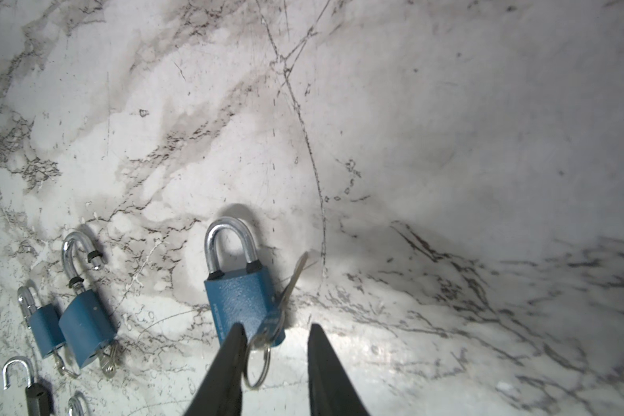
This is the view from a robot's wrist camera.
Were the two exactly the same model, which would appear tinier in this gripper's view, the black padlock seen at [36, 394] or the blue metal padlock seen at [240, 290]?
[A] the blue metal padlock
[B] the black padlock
[B]
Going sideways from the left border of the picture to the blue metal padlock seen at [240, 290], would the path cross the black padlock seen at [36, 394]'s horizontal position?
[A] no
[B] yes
[B]
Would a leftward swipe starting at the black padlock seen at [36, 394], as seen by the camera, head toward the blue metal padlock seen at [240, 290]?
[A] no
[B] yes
[A]
